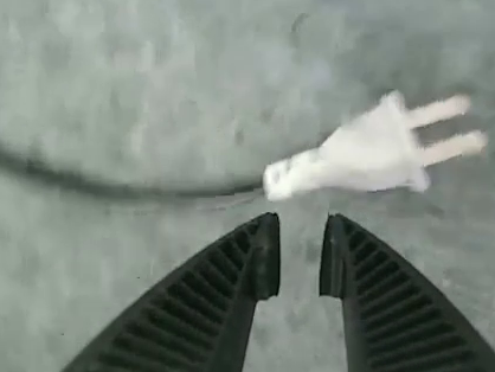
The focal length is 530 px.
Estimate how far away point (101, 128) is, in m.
0.139
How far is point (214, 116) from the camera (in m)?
0.139
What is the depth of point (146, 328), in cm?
8.9
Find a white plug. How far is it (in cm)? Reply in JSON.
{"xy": [374, 152], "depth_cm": 14.3}
